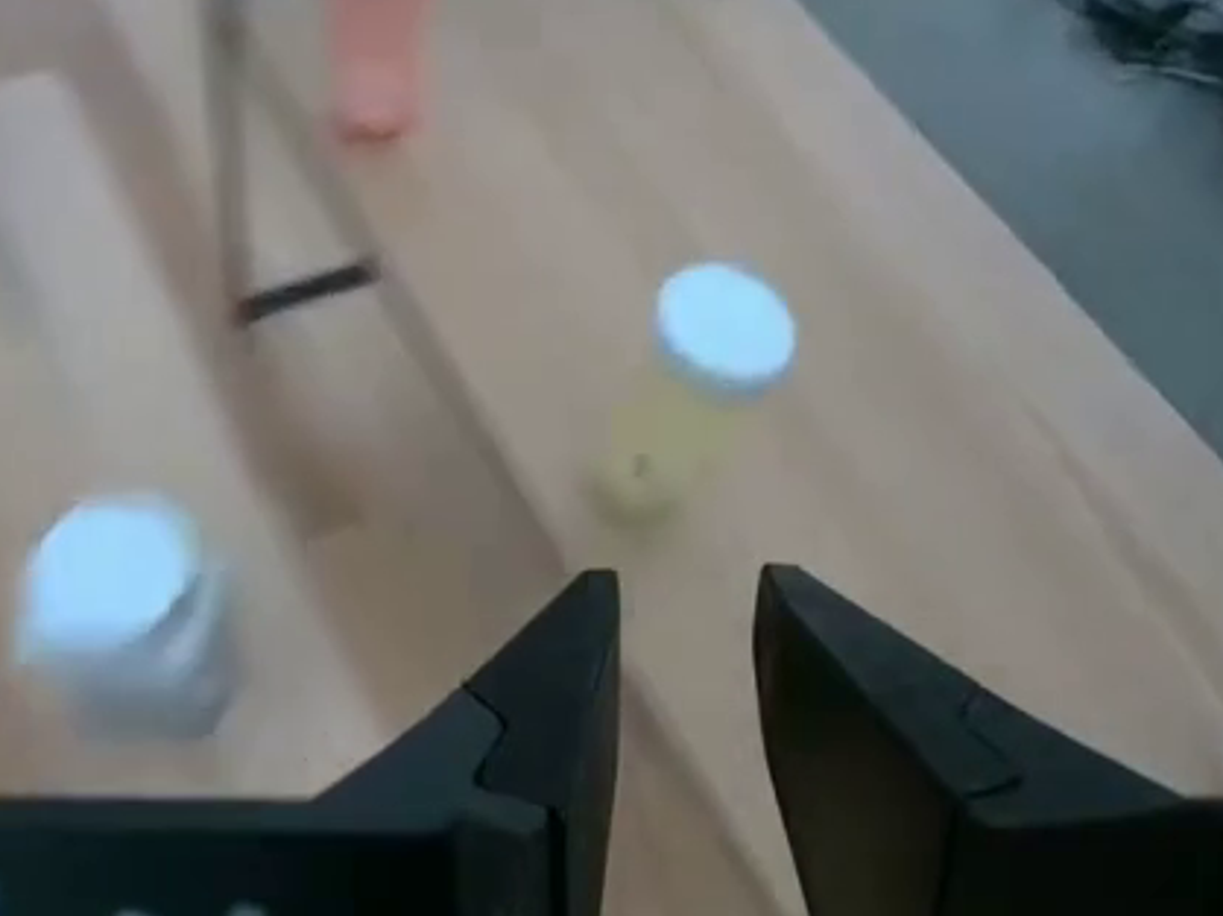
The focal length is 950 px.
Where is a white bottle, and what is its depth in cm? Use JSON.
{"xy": [124, 642], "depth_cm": 23.3}
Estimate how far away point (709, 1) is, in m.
0.331
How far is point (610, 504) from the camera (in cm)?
21.3
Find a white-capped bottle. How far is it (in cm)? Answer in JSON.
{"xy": [721, 314], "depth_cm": 17.0}
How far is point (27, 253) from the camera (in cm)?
38.3
